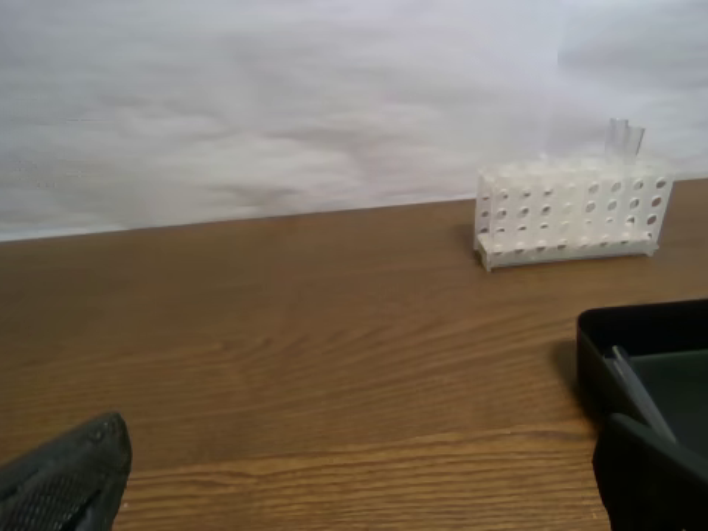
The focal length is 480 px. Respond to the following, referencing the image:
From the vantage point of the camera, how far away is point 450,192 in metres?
0.642

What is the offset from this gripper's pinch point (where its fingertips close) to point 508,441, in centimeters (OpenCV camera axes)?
(9.6, 7.5, 20.4)

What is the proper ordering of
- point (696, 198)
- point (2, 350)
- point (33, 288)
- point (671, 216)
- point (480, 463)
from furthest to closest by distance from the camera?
point (696, 198)
point (671, 216)
point (33, 288)
point (2, 350)
point (480, 463)

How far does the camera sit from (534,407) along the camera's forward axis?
0.323 m

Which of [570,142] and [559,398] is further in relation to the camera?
[570,142]

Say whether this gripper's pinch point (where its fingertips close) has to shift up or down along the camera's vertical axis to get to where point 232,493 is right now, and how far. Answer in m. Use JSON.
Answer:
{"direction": "down", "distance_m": 0.099}

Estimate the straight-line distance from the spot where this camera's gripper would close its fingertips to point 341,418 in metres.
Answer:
0.241

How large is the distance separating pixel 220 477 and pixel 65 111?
0.479 meters

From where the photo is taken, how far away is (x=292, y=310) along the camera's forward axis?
17.49 inches

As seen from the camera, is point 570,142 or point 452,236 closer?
point 452,236

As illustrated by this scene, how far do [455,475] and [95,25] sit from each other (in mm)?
564

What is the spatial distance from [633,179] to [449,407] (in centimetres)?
29.1

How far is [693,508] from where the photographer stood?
66 millimetres

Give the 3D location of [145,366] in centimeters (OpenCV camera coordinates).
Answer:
(-17.0, 8.2, 39.0)

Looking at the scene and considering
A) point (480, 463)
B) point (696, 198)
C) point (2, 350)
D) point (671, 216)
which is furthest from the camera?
point (696, 198)

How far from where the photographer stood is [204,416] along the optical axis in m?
0.338

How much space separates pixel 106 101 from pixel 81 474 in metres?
0.574

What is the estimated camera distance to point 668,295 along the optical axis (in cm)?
42.6

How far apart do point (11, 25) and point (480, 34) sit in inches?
20.21

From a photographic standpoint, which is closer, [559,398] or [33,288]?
[559,398]

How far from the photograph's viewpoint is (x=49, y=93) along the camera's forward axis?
546mm

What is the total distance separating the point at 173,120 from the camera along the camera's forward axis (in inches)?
22.46

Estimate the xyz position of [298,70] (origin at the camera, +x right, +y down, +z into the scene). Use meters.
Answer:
(-0.064, -0.226, 0.552)

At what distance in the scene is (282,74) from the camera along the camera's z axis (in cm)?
55.3

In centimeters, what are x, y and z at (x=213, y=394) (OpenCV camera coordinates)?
(-10.5, 9.6, 35.6)

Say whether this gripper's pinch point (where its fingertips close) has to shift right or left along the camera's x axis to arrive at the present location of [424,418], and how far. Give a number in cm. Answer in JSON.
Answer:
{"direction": "right", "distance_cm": 4.6}

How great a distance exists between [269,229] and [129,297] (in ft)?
0.615
